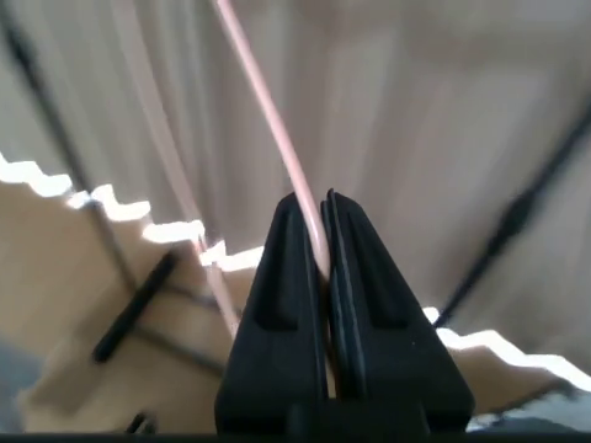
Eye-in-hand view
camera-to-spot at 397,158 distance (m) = 0.83
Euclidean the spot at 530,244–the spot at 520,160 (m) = 0.27
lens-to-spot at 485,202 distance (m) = 0.86
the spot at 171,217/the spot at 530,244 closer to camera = spot at 530,244
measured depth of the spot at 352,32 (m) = 0.65
